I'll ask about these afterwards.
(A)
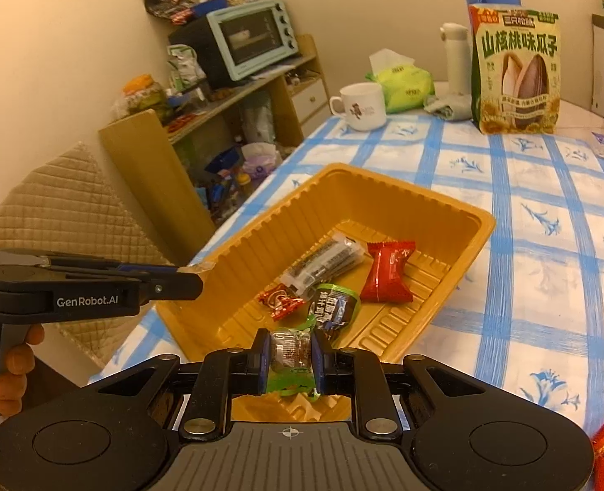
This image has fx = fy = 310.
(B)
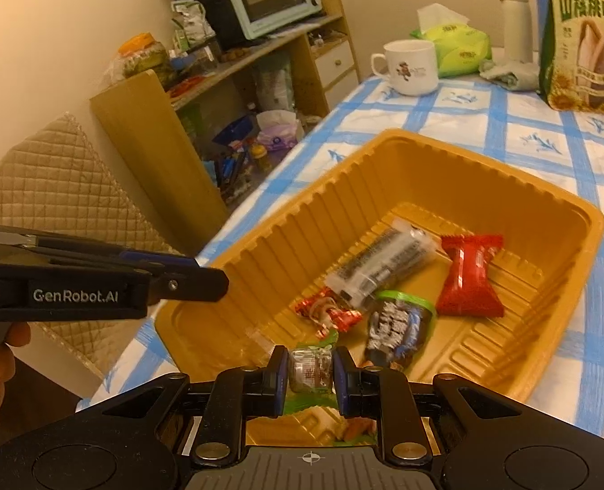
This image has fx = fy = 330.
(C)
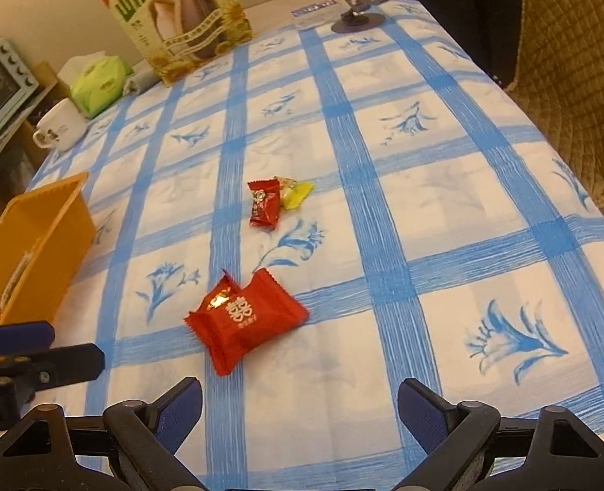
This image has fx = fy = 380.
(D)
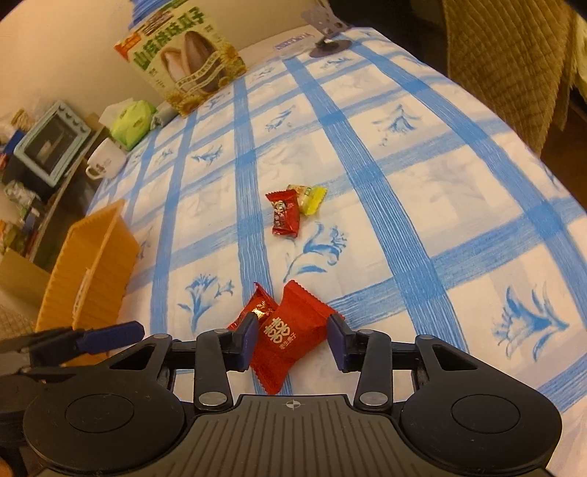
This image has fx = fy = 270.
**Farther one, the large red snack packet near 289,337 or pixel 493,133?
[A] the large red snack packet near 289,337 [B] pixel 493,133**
B

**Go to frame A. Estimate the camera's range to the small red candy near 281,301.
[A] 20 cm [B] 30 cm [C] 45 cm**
B

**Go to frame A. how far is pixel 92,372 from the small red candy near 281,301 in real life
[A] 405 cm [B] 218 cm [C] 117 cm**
C

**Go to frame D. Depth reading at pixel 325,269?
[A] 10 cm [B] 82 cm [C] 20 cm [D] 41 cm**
C

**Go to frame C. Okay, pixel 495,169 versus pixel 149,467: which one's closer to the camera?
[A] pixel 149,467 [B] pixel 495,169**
A

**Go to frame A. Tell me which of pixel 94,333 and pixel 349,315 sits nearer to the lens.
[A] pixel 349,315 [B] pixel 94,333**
A

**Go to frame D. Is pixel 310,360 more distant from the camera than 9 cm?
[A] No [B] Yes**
B

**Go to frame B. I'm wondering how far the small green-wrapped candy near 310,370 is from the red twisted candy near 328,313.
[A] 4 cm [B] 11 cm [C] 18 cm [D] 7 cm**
B

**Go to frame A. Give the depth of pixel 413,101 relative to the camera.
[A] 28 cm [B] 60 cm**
B

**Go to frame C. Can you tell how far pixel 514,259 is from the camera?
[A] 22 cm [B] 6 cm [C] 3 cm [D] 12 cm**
A

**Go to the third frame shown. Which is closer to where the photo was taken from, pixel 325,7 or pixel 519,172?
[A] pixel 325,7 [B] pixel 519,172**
B

